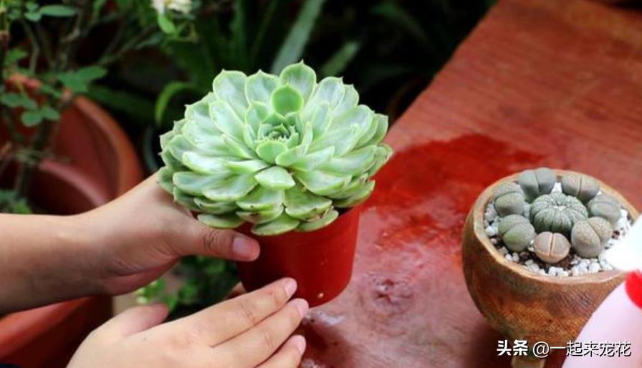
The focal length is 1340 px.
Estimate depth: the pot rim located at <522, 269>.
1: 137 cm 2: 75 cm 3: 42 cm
2

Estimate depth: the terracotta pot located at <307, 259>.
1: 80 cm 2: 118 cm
1

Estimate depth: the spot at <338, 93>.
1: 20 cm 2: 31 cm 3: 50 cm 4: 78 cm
4

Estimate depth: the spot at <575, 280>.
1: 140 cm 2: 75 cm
2

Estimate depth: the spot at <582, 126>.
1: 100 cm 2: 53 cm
1

